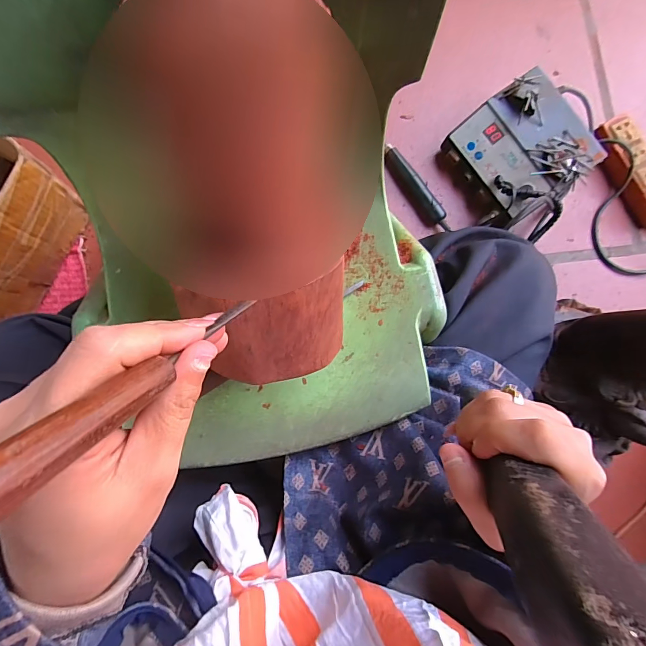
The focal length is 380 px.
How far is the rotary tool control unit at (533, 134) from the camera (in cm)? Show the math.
Endpoints: (470, 175), (567, 100)
Actual size ≈ 18.9 cm
Apparent size = sqrt((567 - 470)^2 + (175 - 100)^2) = 123 px
Depth = focal length * actual size / apparent size = 380 * 18.9 / 123 = 58.4 cm
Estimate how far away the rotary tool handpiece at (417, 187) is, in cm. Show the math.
Endpoints: (385, 148), (446, 231)
Actual size ≈ 16.8 cm
Apparent size = sqrt((446 - 385)^2 + (231 - 148)^2) = 103 px
Depth = focal length * actual size / apparent size = 380 * 16.8 / 103 = 62.0 cm
